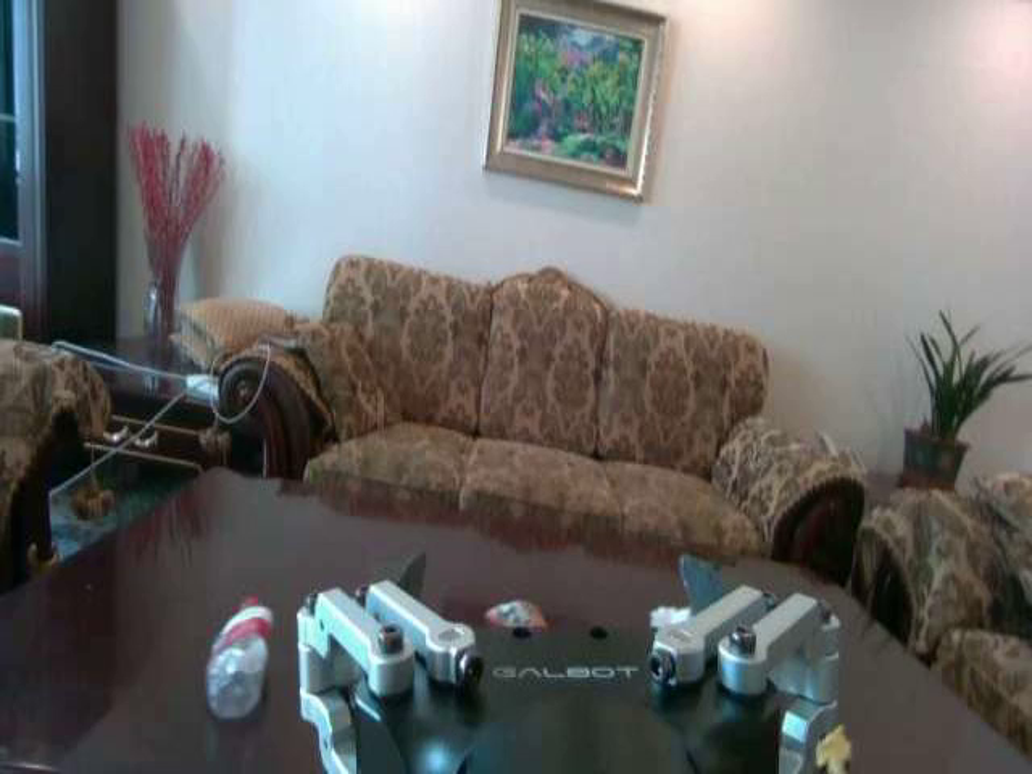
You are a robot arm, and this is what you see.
Q: how wide the bottle is? No need to be exact.
A: 70mm
